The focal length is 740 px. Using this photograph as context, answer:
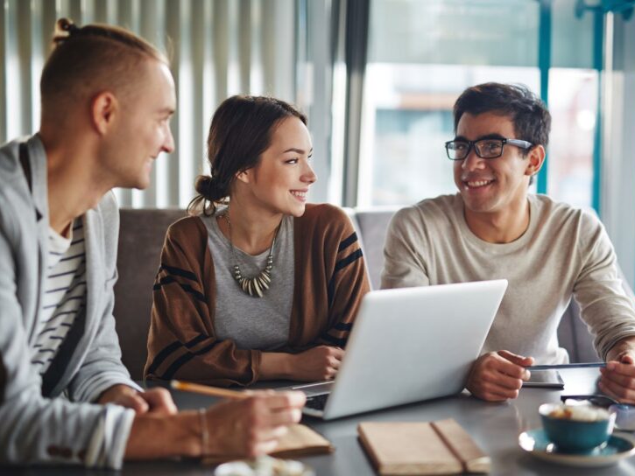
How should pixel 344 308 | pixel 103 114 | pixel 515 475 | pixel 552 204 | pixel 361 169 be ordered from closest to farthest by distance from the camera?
1. pixel 515 475
2. pixel 103 114
3. pixel 344 308
4. pixel 552 204
5. pixel 361 169

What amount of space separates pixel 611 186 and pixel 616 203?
0.28 feet

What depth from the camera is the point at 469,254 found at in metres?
1.97

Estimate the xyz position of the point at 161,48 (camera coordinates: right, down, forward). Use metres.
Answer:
(-0.73, -0.88, 3.46)

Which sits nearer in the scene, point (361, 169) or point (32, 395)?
point (32, 395)

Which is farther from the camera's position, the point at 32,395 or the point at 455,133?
the point at 455,133

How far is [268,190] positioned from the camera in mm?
1805

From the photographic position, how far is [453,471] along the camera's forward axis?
96 centimetres

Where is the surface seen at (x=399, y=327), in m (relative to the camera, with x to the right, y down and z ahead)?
(0.13, 0.14, 1.16)

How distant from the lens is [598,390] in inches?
54.3

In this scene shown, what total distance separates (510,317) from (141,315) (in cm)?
116

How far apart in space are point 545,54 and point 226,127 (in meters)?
2.22

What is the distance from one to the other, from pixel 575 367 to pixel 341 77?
218 centimetres

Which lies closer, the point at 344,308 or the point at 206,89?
the point at 344,308

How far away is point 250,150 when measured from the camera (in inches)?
71.7

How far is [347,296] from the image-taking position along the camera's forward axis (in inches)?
68.8

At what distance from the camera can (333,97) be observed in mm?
3466

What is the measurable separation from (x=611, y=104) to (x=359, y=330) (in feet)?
9.66

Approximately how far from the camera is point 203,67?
3.44 metres

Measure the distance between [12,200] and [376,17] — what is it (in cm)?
272

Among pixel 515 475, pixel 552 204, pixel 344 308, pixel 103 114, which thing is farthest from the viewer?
pixel 552 204

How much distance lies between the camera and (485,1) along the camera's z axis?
3566 millimetres

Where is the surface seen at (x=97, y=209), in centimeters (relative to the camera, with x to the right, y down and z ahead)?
(-41, -5, 137)
